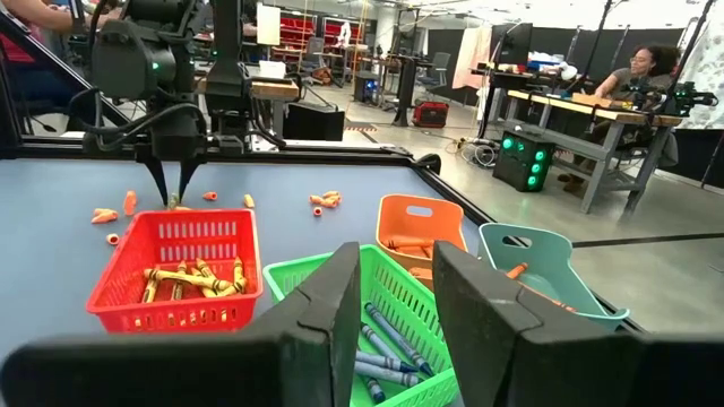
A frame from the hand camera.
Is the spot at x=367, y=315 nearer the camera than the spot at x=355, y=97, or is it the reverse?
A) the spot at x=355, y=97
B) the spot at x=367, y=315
B
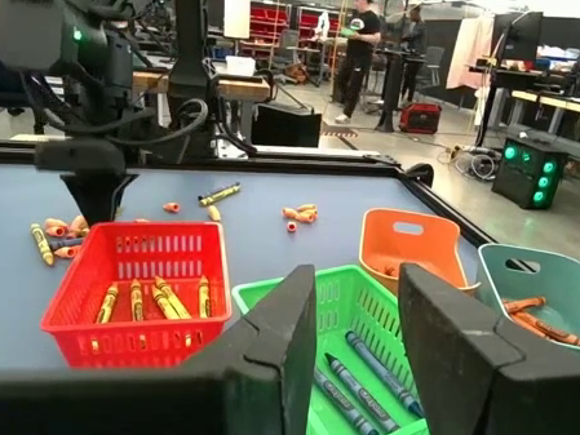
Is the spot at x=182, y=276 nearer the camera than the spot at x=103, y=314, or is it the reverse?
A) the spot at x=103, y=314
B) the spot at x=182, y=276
A
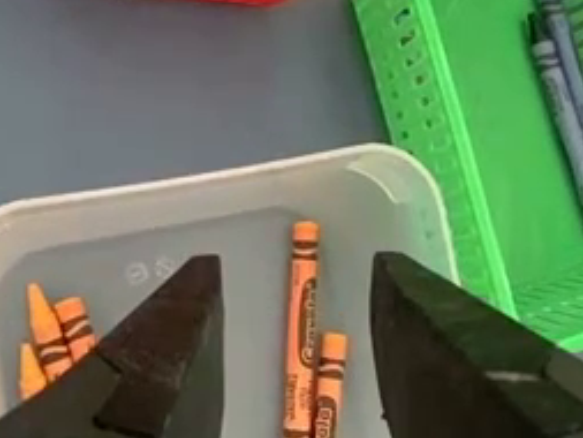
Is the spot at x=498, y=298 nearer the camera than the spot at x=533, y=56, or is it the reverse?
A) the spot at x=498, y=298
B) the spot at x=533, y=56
A
